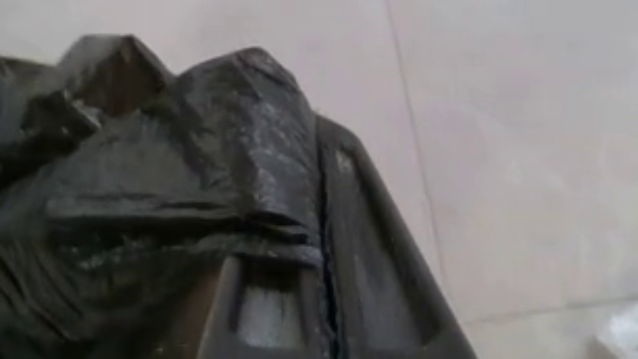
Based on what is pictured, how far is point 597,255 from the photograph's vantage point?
19.02 inches

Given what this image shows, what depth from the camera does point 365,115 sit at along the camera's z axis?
0.512 m

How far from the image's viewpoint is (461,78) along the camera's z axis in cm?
50.3

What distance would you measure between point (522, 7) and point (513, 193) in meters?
0.133

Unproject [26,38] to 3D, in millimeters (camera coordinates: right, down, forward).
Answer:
(-248, -119, 550)

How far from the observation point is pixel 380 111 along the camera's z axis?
511mm

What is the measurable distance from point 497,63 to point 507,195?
9.5cm

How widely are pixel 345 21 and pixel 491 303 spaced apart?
233 millimetres

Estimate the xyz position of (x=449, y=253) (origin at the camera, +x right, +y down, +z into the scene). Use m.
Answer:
(0.093, 0.053, 0.499)

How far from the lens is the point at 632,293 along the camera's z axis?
0.479 metres

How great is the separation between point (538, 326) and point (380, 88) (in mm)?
203

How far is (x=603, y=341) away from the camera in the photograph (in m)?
0.461

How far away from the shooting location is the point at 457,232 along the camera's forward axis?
0.498 m

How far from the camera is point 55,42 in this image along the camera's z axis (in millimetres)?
547

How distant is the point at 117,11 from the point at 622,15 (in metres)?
0.382

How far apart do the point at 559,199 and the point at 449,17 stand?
152 millimetres

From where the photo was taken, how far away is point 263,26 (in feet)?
1.729

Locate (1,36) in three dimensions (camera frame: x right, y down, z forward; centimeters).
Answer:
(-27.1, -12.2, 55.2)
